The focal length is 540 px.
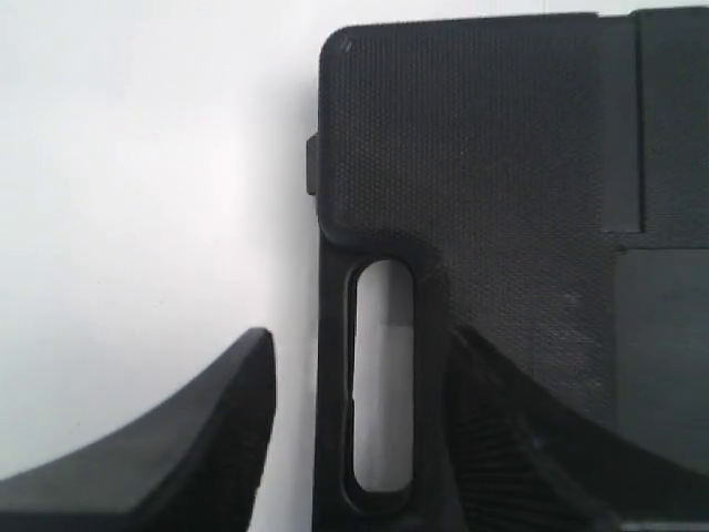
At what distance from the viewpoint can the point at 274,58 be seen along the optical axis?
26.1cm

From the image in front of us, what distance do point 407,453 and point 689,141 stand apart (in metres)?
0.166

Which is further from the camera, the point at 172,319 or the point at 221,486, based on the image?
the point at 172,319

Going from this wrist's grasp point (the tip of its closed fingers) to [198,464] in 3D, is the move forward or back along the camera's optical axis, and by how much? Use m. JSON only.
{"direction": "back", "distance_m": 0.055}

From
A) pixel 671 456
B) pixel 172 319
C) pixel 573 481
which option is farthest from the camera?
pixel 172 319

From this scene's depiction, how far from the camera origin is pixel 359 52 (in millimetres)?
204

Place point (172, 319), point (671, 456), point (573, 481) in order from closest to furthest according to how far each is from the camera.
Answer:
point (573, 481), point (671, 456), point (172, 319)

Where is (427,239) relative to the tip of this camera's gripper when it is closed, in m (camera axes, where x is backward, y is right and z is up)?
(-0.076, 0.025, 0.035)

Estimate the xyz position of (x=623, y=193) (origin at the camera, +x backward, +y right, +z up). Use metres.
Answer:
(-0.189, 0.093, 0.017)

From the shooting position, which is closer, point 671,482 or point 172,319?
point 671,482

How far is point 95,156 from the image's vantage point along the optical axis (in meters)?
0.268

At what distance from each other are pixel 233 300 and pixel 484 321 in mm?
120

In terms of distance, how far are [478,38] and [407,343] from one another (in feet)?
0.426

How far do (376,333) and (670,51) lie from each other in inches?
6.17

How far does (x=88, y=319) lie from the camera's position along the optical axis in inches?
10.31

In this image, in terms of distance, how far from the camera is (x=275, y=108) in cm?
26.0

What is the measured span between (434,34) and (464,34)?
0.036 ft

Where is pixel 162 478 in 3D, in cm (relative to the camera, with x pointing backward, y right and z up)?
(-6.0, -2.1, -2.6)

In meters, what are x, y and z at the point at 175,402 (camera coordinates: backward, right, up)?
(-0.083, -0.027, -0.024)

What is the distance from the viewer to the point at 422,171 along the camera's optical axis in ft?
0.650

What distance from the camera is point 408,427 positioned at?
24.4 centimetres

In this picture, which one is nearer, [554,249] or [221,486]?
[221,486]

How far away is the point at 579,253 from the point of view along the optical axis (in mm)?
190

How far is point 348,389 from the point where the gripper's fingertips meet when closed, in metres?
0.097

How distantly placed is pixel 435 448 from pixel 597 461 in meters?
0.132

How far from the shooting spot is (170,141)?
0.265 m

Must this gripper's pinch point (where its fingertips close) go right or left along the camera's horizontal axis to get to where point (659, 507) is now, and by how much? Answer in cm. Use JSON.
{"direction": "right", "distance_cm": 2.8}
